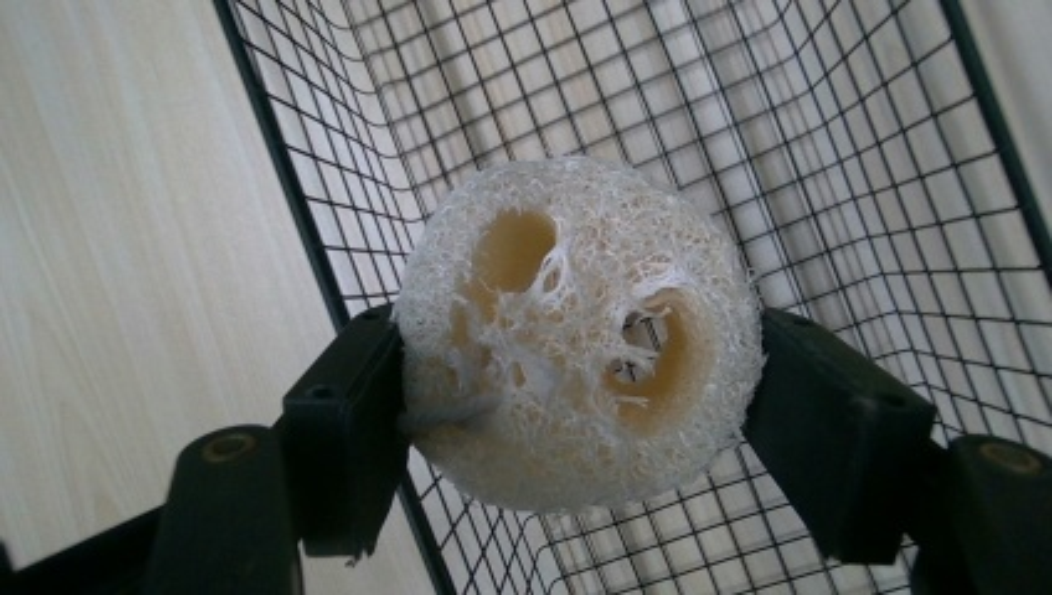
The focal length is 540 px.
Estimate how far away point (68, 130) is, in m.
0.224
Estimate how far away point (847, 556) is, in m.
0.070
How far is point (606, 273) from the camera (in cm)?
7.4
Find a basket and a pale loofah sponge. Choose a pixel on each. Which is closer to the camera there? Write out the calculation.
Basket: at (805, 110), depth ≈ 18.1 cm
Pale loofah sponge: at (571, 266), depth ≈ 7.4 cm
Compare the depths: 7.4 < 18.1
Answer: pale loofah sponge
